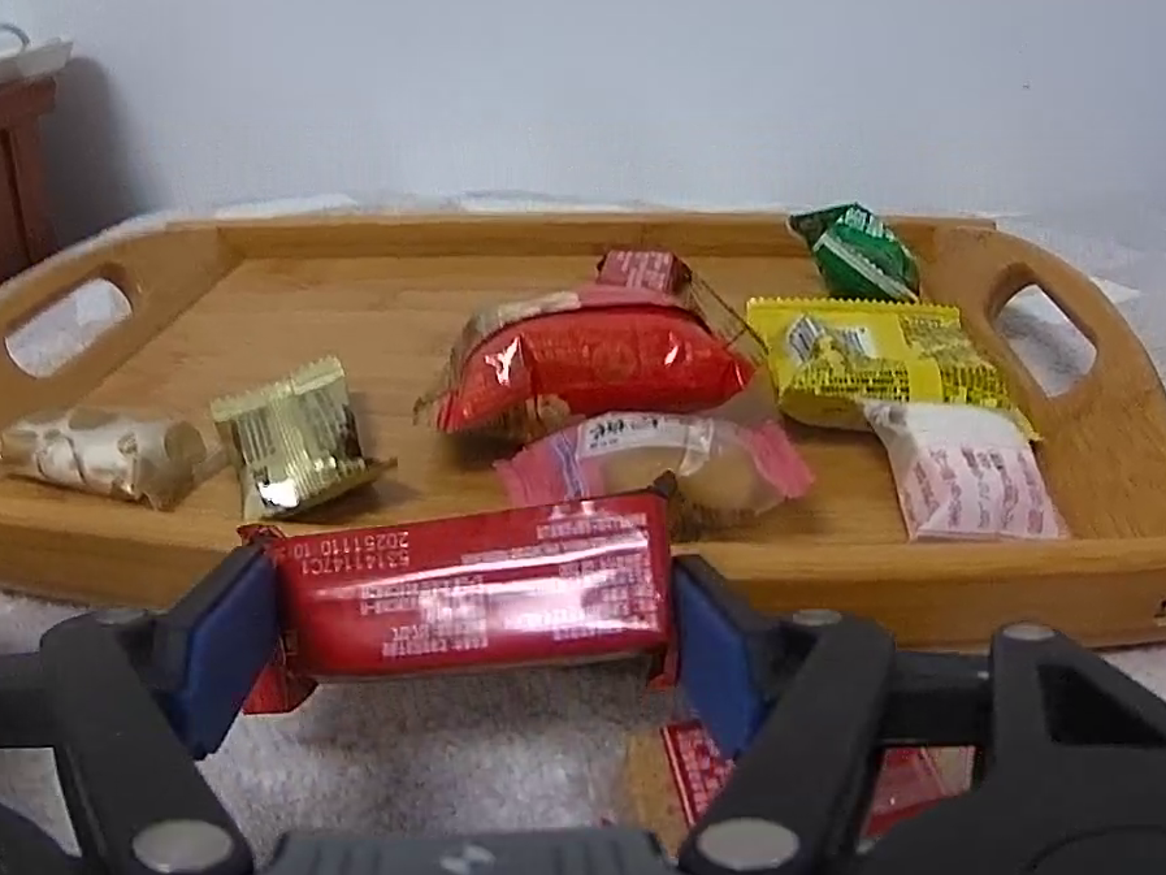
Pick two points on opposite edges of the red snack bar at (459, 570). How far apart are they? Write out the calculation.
True span ~ 2.3 cm
Endpoints: (455, 516), (469, 670)
Apparent span = sqrt((469 - 455)**2 + (670 - 516)**2) = 155 px
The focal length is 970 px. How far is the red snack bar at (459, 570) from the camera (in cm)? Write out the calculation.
Depth = focal length * true span / apparent span = 970 * 2.3 / 155 = 14.4 cm
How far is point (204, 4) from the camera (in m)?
0.665
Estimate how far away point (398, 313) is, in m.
0.362
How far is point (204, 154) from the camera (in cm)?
70.9
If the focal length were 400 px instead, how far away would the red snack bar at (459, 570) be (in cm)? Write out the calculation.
Depth = focal length * true span / apparent span = 400 * 2.3 / 155 = 5.9 cm
